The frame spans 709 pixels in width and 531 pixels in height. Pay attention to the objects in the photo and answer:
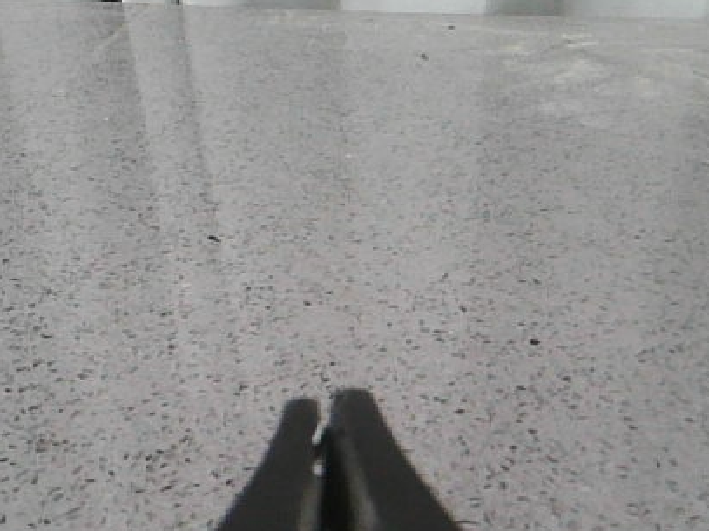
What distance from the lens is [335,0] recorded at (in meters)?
0.64

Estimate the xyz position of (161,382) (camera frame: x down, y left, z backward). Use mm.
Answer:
(34, 57, -252)

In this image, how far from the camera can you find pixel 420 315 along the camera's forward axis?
0.29 m

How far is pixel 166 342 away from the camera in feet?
0.88

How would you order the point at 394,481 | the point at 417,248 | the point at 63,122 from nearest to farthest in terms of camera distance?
the point at 394,481 → the point at 417,248 → the point at 63,122

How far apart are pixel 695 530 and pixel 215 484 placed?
0.12 m

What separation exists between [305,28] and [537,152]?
24.3 centimetres

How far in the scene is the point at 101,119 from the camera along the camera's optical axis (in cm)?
43.3

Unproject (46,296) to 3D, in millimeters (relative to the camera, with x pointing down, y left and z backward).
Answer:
(11, 105, -289)

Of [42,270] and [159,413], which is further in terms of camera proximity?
[42,270]

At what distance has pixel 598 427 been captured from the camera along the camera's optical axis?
0.24 meters

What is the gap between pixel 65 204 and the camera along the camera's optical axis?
1.143ft

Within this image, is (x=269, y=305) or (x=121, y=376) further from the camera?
(x=269, y=305)

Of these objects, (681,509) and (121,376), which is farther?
(121,376)

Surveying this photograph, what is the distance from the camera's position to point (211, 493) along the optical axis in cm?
21.5

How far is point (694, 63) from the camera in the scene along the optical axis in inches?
20.95

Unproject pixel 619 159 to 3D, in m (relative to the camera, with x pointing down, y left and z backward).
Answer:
(-0.050, -0.123, -0.404)

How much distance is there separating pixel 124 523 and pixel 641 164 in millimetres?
288

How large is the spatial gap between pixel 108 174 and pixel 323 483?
1.013 feet

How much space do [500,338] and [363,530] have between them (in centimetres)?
20.0

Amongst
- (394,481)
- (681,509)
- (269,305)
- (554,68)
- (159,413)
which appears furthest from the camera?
(554,68)

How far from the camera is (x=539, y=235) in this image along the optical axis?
33.6 centimetres

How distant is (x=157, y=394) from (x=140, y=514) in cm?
4.5
